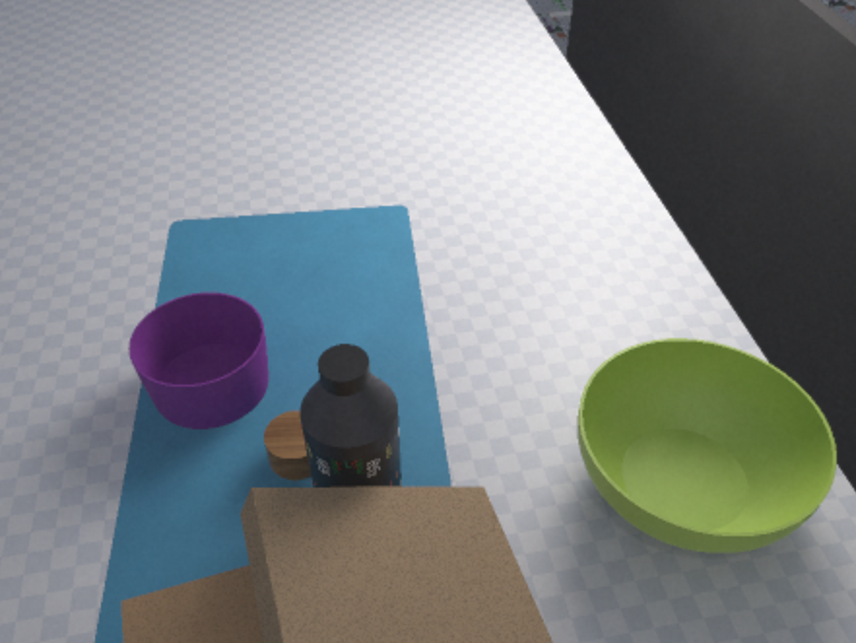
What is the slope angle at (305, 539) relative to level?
About 24 deg

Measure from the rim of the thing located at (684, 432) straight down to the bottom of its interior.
About 58 mm

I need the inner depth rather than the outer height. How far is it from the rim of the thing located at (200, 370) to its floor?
About 51 mm

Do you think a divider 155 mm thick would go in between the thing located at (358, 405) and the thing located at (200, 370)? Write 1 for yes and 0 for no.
0

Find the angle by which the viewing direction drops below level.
About 44 deg

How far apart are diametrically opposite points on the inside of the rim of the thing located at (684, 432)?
About 159 mm

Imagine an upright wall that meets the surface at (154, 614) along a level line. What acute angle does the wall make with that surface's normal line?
About 0 deg

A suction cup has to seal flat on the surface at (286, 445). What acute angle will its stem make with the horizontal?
About 89 deg

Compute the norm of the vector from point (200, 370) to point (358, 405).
About 225 mm

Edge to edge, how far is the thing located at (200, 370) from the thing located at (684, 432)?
About 235 mm

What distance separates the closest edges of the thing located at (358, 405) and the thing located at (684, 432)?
About 119 mm

